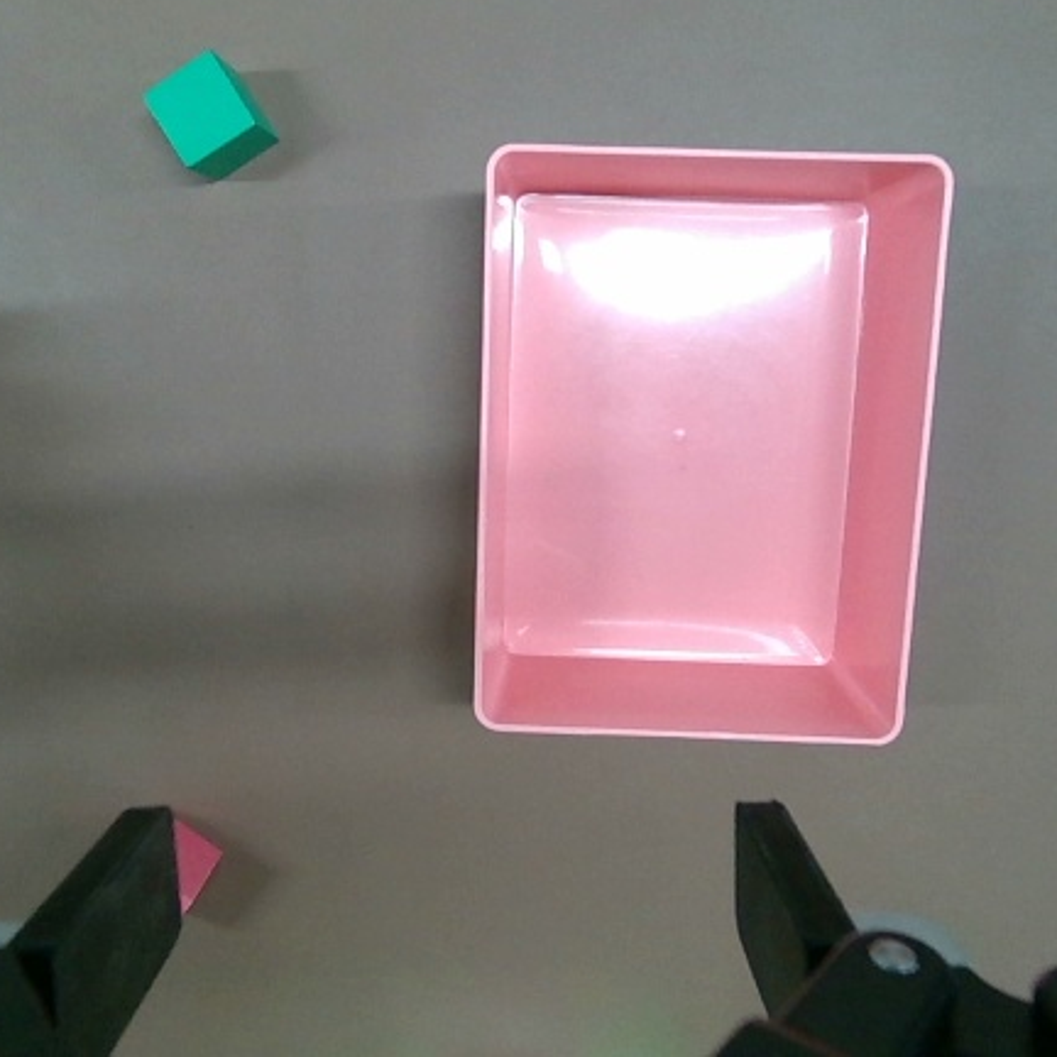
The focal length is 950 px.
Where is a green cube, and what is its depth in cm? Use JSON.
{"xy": [206, 113], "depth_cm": 54.1}
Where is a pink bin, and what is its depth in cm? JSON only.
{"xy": [713, 336], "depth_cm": 59.9}
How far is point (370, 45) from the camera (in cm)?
57.7
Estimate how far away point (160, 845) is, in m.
0.144
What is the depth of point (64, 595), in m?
0.641
